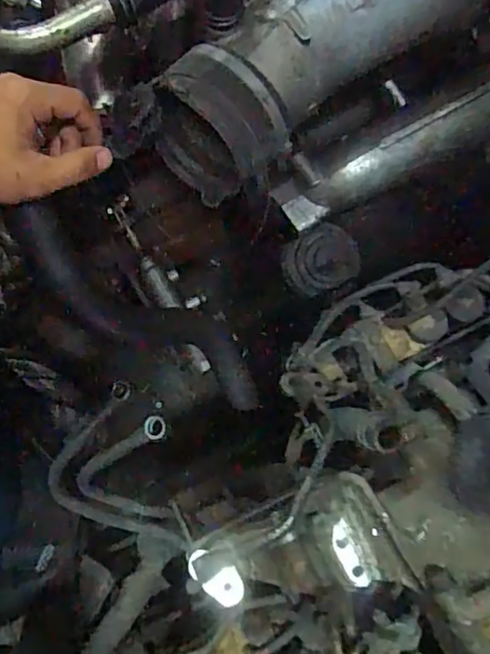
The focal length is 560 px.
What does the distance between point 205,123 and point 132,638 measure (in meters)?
0.536

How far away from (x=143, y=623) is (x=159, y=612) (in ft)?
0.067

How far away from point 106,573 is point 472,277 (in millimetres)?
481

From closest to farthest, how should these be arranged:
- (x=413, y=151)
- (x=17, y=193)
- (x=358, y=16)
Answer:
1. (x=17, y=193)
2. (x=358, y=16)
3. (x=413, y=151)

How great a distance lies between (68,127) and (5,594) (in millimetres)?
451

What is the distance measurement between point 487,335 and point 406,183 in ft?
0.740

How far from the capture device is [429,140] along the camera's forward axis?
2.300 ft

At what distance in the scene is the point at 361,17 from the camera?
0.546 metres

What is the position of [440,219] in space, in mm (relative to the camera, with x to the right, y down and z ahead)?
(248, -150, 783)

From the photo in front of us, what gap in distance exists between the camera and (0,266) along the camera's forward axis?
0.649 meters

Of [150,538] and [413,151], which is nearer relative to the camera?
[150,538]

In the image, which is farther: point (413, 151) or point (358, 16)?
point (413, 151)

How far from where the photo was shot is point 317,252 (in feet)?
2.645

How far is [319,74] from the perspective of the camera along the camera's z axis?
560 millimetres

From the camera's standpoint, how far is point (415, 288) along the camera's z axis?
0.619m

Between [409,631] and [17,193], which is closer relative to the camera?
[17,193]

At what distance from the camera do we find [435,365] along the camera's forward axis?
637 mm

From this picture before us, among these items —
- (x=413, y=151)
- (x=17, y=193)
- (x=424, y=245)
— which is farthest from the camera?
(x=424, y=245)

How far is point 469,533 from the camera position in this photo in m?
0.522

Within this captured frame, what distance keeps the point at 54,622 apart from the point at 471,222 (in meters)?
0.687

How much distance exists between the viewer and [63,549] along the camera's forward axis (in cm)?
56.3

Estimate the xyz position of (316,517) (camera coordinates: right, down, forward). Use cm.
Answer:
(5.5, 15.9, 52.1)

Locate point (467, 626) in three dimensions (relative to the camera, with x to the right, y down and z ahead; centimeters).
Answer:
(16.0, 22.1, 48.6)
